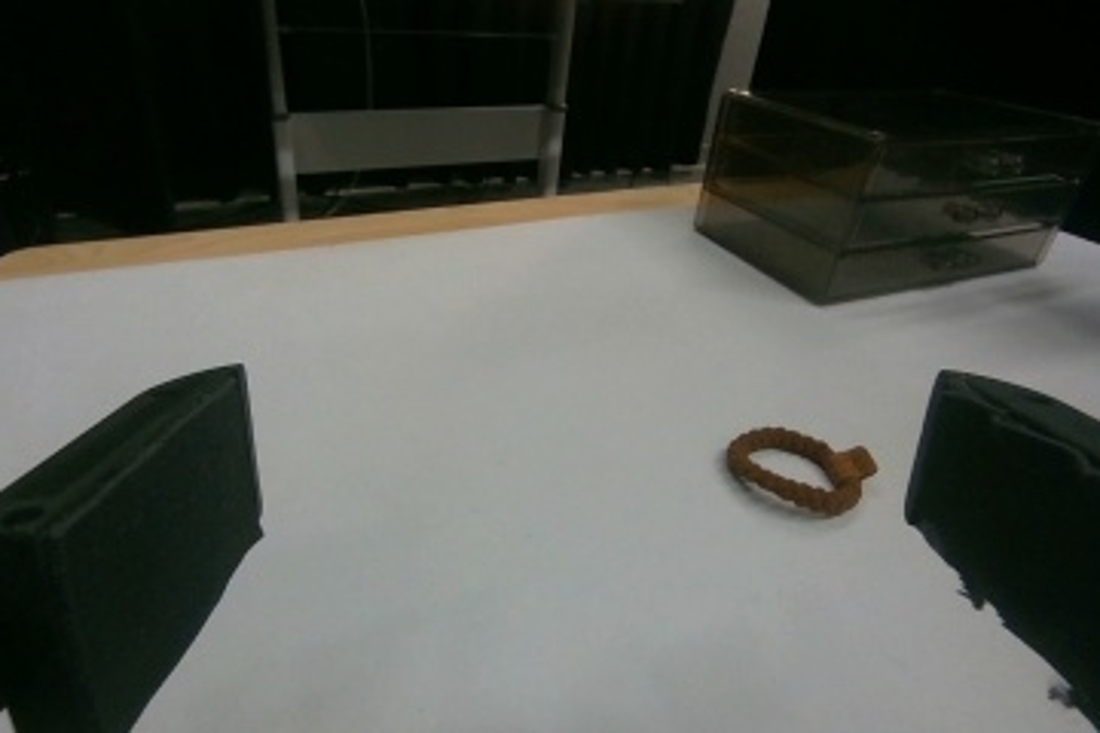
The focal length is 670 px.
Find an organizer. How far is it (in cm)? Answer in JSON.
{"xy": [881, 190], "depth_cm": 38.4}
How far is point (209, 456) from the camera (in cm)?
7.6
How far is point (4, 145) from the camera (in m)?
1.520
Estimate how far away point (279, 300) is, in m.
0.371
